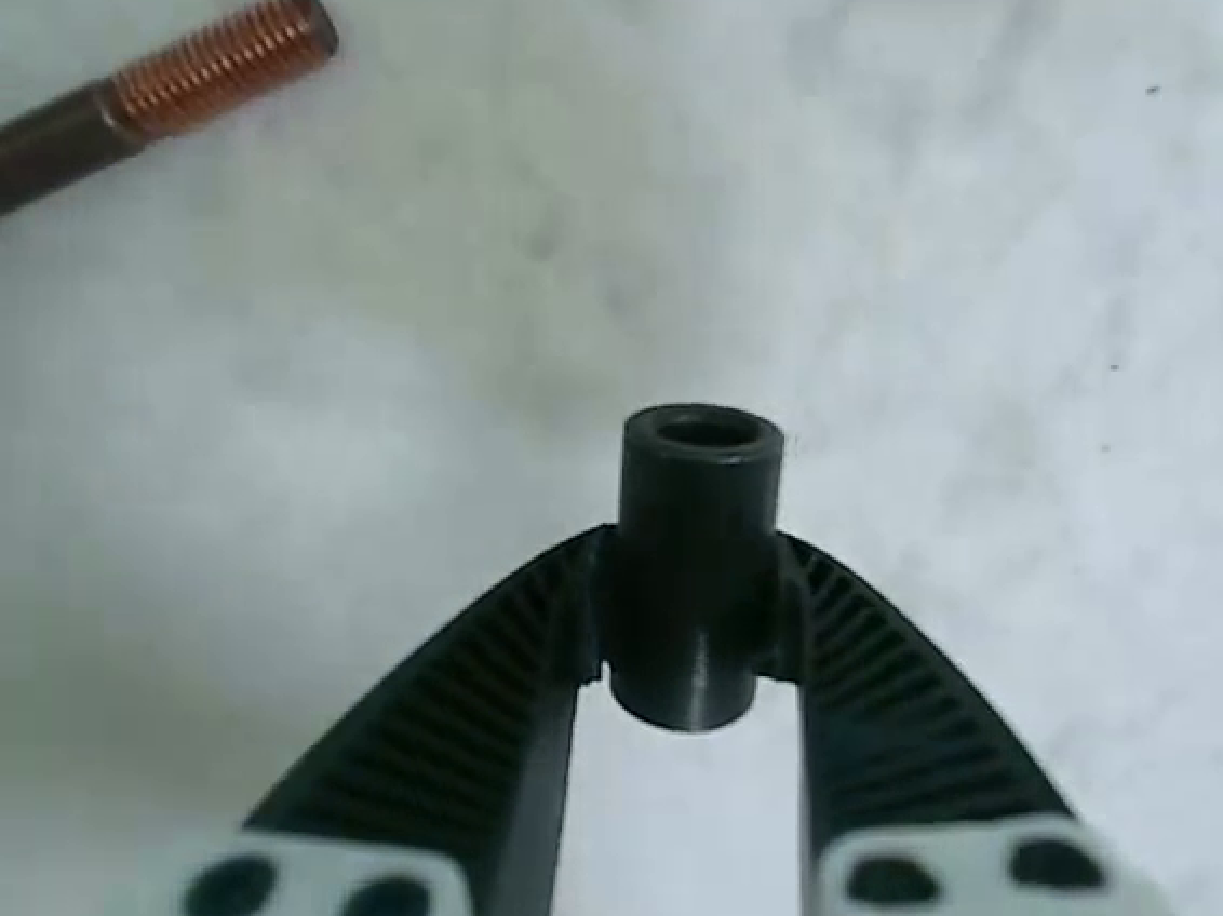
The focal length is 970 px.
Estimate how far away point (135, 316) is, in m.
0.142
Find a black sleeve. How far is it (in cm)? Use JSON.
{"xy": [701, 467], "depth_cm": 11.1}
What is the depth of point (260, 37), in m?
0.125
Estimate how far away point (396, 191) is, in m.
0.138
